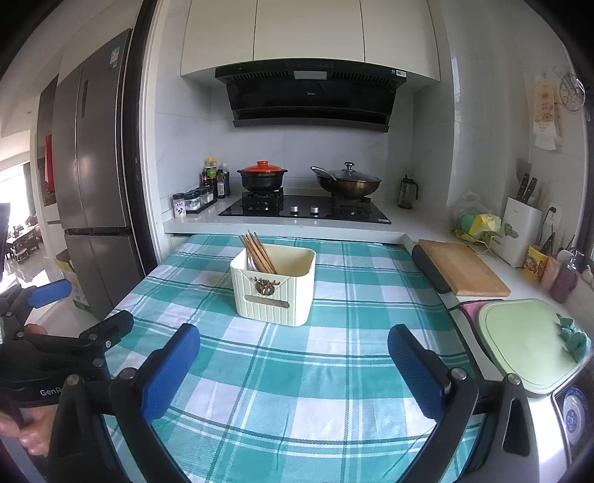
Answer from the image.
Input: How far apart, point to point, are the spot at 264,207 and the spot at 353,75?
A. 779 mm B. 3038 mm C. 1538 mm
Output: A
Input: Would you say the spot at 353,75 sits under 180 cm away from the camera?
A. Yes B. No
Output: A
